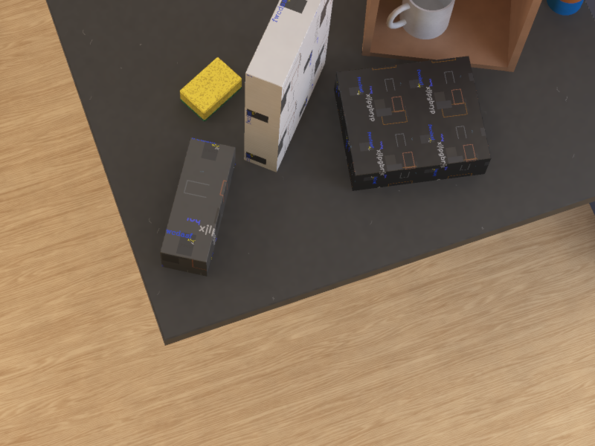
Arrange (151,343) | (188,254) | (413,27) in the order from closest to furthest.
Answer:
(188,254), (413,27), (151,343)

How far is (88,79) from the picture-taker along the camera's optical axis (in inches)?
92.16

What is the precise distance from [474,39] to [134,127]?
1.877 feet

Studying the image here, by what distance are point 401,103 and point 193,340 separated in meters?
0.796

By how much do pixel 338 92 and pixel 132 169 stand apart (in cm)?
34.5

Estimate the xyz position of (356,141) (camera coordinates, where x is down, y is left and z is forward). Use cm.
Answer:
(-12.6, -9.1, 225.1)

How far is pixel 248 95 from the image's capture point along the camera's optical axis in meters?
2.081

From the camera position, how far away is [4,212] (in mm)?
2928

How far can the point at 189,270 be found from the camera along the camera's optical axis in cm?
222.3

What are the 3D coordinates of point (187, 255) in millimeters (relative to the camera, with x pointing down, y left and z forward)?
(48, 164, 2172)

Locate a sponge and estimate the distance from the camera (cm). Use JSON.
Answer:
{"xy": [210, 89], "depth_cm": 230.6}

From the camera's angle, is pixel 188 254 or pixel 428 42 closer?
pixel 188 254

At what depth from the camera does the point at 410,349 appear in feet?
9.382

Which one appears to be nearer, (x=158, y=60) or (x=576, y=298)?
(x=158, y=60)

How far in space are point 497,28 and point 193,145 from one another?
0.549 metres

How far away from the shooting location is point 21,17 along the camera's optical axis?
3.086 m

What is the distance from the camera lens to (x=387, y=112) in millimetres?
2271

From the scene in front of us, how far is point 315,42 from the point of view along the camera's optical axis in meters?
2.170
